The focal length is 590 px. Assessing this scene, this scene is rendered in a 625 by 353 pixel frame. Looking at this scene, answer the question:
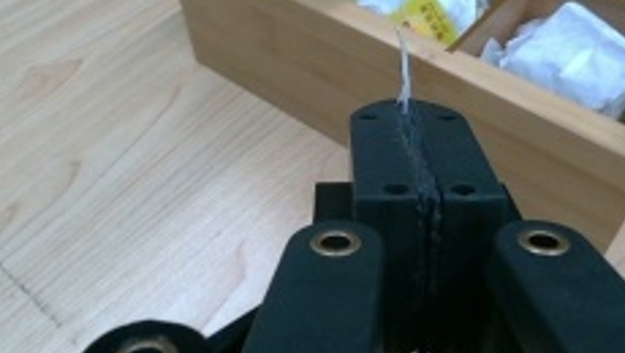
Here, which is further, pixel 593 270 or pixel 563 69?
pixel 563 69

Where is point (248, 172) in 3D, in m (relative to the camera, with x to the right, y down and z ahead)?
(-0.029, -0.002, 0.279)

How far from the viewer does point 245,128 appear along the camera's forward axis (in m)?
0.296

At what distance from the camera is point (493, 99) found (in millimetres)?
199

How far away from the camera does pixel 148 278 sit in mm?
247

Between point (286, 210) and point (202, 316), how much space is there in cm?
5.8

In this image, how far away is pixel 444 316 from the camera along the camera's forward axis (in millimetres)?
87

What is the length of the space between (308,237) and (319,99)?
19.6 centimetres

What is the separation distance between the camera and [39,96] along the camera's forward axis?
322mm

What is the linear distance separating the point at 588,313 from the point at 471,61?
0.159 meters

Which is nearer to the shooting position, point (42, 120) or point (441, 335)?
point (441, 335)

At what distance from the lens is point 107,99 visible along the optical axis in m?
0.316

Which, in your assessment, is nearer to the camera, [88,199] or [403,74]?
[403,74]

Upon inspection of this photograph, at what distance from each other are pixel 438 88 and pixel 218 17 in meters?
0.124

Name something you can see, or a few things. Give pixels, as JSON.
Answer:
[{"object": "bag", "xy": [403, 74]}]

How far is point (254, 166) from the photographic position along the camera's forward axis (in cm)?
28.0

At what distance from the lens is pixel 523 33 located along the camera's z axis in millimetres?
243

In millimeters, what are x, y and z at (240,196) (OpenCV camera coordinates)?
(-32, 9, 270)
